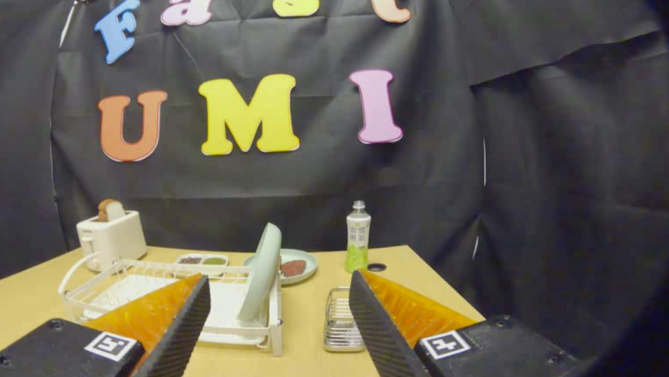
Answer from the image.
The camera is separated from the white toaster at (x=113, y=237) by 55.5 cm.
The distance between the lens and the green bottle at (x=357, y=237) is 69.1 cm.
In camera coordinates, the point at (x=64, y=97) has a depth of 70.1 cm.
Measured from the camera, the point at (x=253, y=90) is 89.5 cm away.
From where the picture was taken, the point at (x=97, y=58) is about 73.2 cm away.
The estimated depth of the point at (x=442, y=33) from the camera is 94.0 cm.
